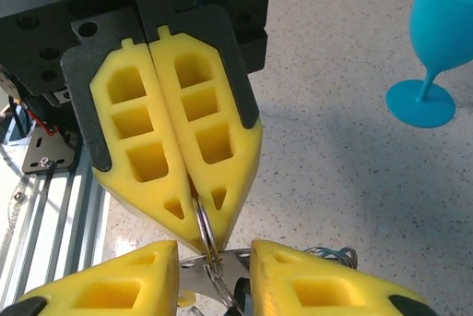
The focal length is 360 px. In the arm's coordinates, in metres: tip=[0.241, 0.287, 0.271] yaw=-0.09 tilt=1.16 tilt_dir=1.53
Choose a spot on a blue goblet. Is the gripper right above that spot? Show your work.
Blue goblet: pixel (456, 15)
Spot straight below the gripper: (222, 283)
Gap right in the image ≈ 0.192 m
Gap up in the image ≈ 0.224 m
Image right, in the arm's axes = (cos(yaw), sin(yaw)) = (cos(-0.09), sin(-0.09)) = (0.996, -0.090)
Image up, in the arm's axes = (-sin(yaw), cos(yaw)) = (0.090, 0.996)
Move = gap right × image right + gap up × image up = 0.192 × (0.996, -0.090) + 0.224 × (0.090, 0.996) = (0.211, 0.206) m
Target = tip + move = (0.241, 0.287) + (0.211, 0.206) = (0.452, 0.493) m
Distance to move = √(0.211² + 0.206²) = 0.295 m
Lined up (within 0.02 m)? 0.295 ≥ 0.02, so no
